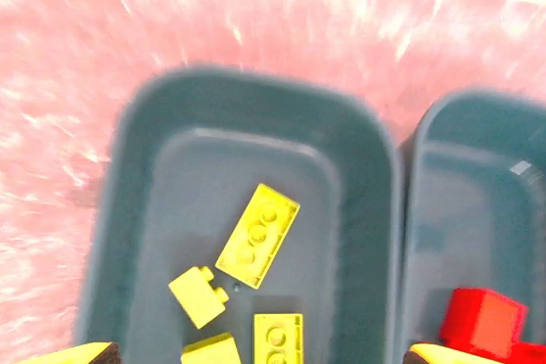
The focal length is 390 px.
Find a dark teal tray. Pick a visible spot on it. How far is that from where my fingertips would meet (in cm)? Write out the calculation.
Where the fingertips would meet: pixel (261, 362), depth ≈ 9.4 cm
Dark teal tray: pixel (205, 133), depth ≈ 27.1 cm
Ahead = object depth − fingertip depth = 27.1 − 9.4 = 17.7 cm
Right of the fingertips ≈ -3.7 cm
Down from the fingertips ≈ -9.6 cm
Straight-line distance = √(ahead² + right² + down²) = √(17.7² + (-3.7)² + (-9.6)²) = 20.5 cm
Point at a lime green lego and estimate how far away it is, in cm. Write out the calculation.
Position in the image: (249, 252)
Opposite edges: (236, 277), (281, 195)
Span in the image = √((281 − 236)² + (277 − 195)²) = 94 px
Real span ≈ 6.4 cm
Depth = focal length × real span ÷ span in the image = 390 × 6.4 ÷ 94 = 26.6 cm
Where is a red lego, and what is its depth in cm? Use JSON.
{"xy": [483, 321], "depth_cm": 25.1}
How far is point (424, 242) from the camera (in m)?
0.29
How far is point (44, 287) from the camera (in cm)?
24.5
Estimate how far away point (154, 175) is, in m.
0.26
